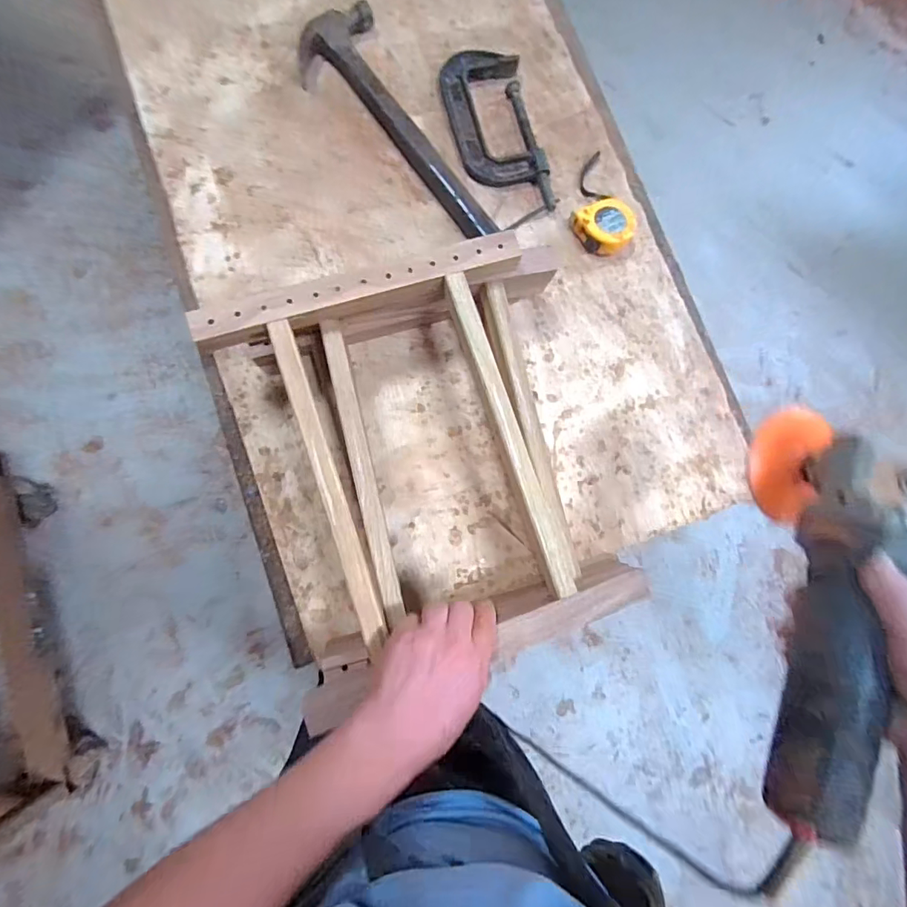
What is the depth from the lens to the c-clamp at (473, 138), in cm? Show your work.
Edge pixels: (502, 53), (547, 211)
True size parallel to the image plane ≈ 21.5 cm
Size in pixels = √((547 - 502)² + (211 - 53)²) = 164 px
Focal length ≈ 480 px
Distance from the camera = focal length · true size / size in pixels = 480 · 21.5 / 164 = 62.9 cm
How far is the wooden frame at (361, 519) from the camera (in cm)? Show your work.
Edge pixels: (396, 263), (511, 655)
True size parallel to the image plane ≈ 41.8 cm
Size in pixels = √((511 - 396)² + (655 - 263)²) = 409 px
Distance from the camera = focal length · true size / size in pixels = 480 · 41.8 / 409 = 49.1 cm
